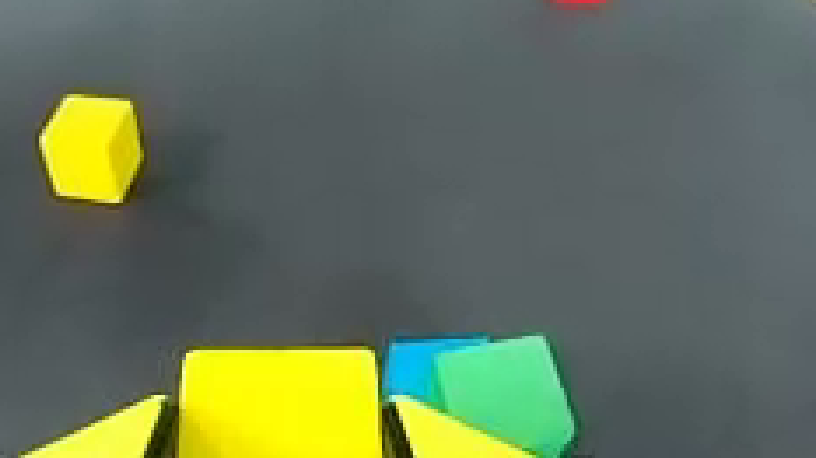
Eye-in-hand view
Horizontally in the photo, is the path from the yellow cube at pixel column 92, row 148 to the small solid green cube at pixel column 499, row 389 to the right or to the left? Right
Against the small solid green cube at pixel column 499, row 389 as a reference, what is the depth of the yellow cube at pixel column 92, row 148 relative to the camera? Answer farther or closer. Farther
Given a 0.05 m finger opening, is the yellow cube at pixel column 92, row 148 narrow enough? Yes
The small solid green cube at pixel column 499, row 389 stays where it is. Does the yellow cube at pixel column 92, row 148 need to move up or down in the image to get there? Down
